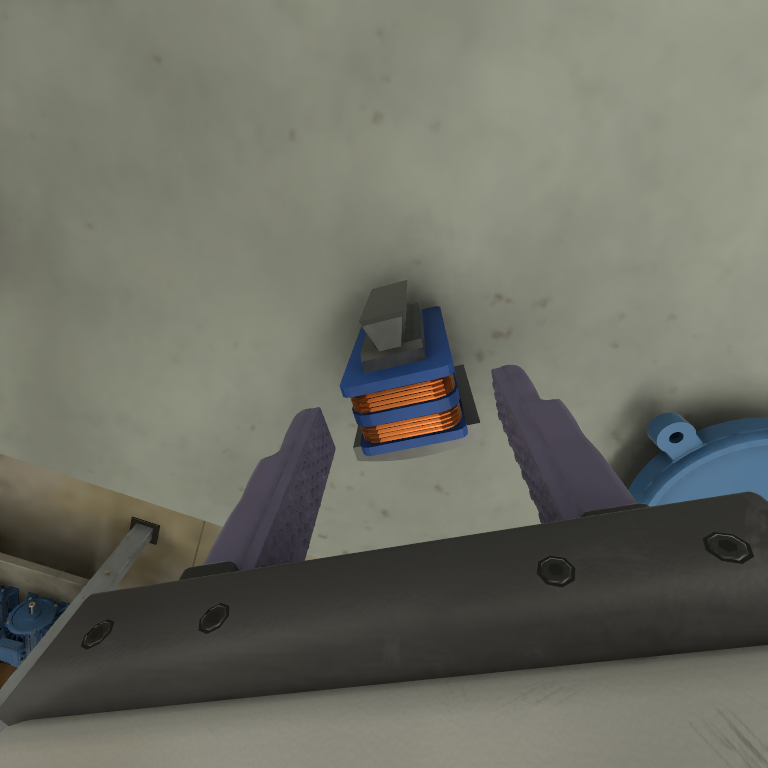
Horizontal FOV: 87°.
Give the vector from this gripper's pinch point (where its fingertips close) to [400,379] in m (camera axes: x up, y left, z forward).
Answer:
(0.012, 0.003, -0.007)

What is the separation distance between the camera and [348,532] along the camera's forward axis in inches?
11.37

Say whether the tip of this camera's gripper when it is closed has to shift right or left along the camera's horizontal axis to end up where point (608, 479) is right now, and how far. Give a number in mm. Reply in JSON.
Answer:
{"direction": "right", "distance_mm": 36}

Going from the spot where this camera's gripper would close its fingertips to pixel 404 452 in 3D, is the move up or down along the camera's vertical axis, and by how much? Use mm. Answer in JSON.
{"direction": "down", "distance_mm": 19}

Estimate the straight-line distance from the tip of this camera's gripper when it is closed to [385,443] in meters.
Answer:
0.017

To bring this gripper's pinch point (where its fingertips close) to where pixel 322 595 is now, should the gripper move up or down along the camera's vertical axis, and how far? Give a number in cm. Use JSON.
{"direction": "down", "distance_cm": 2.1}

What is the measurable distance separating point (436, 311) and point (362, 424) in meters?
0.079

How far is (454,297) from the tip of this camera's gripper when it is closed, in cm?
8.5

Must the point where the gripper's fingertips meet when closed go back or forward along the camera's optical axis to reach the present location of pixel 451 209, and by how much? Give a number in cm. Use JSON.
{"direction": "forward", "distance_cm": 4.1}

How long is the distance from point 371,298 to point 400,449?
2.69 inches

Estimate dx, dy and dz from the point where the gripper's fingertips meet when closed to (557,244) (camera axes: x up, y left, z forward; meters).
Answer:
(0.078, -0.075, 0.045)

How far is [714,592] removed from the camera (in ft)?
0.151

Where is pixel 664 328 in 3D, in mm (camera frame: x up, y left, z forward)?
(29, -147, 211)

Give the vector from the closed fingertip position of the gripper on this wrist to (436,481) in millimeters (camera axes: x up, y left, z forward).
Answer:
(-54, -25, 112)

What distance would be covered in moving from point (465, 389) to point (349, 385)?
0.066 metres

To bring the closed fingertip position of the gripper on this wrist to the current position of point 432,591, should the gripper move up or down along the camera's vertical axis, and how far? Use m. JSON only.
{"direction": "down", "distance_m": 0.019}

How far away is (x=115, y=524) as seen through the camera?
1.435 metres

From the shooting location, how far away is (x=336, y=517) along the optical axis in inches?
11.15

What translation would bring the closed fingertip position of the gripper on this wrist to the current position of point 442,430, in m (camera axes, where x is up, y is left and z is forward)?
(-0.008, -0.013, 0.003)

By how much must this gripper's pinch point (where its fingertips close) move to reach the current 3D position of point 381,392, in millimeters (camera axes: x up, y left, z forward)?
(7, 10, -3)
